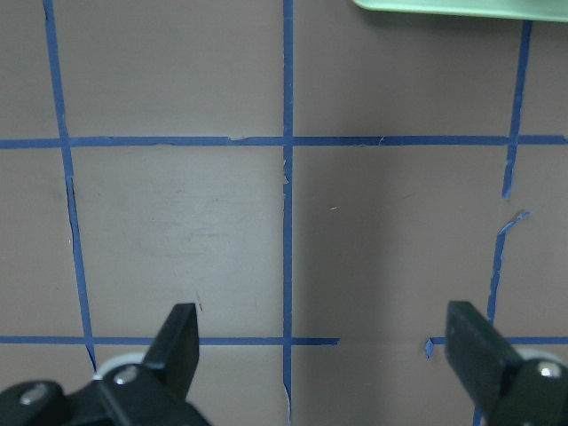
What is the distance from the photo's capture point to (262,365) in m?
0.506

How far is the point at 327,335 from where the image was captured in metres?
0.496

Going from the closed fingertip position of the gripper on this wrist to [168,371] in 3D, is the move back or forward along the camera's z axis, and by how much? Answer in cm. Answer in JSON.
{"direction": "back", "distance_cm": 4.8}

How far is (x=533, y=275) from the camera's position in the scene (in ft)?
1.566

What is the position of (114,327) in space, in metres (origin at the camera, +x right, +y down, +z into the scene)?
(-0.212, 0.139, 0.495)

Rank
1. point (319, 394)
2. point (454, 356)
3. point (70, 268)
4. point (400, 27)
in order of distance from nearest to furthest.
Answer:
1. point (454, 356)
2. point (400, 27)
3. point (70, 268)
4. point (319, 394)

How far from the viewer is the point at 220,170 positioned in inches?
17.69

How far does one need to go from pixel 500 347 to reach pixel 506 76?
398 millimetres

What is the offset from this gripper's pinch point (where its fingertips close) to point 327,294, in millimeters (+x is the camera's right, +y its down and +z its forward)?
(30, 58, 325)

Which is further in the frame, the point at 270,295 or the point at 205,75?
the point at 270,295

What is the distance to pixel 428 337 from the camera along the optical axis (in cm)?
49.7

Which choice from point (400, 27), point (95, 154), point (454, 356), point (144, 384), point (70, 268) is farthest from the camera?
point (70, 268)

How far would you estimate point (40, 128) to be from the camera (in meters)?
0.441

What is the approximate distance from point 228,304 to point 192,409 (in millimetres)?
415

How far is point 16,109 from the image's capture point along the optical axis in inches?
17.19

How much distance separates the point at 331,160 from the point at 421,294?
190mm

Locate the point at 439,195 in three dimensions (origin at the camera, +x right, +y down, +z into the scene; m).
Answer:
(0.163, -0.017, 0.456)

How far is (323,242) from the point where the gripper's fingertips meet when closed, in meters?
0.311

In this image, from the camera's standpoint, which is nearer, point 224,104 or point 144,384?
point 144,384

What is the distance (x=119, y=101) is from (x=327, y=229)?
0.260 metres

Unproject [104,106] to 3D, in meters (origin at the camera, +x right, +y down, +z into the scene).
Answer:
(-0.196, -0.111, 0.435)

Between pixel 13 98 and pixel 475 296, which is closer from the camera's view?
pixel 13 98

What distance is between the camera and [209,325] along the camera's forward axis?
1.617ft

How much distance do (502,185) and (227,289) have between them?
329mm

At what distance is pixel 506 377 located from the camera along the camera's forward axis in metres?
0.106

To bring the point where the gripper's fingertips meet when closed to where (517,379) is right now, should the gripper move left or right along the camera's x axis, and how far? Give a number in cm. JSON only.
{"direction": "right", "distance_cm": 4.2}

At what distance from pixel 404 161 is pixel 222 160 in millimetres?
196
